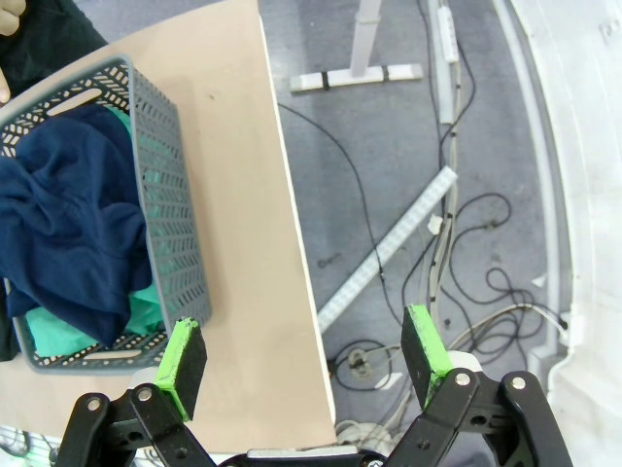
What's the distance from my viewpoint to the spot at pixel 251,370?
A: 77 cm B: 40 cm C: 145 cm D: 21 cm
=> B
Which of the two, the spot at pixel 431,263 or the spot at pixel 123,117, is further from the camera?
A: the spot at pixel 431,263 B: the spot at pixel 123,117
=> A
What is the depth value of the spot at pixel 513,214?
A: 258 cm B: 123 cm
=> B
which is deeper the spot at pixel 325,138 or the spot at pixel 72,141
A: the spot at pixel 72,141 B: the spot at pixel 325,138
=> B
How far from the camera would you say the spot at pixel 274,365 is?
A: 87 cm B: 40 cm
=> B
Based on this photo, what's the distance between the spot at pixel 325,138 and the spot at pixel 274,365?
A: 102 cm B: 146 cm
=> A
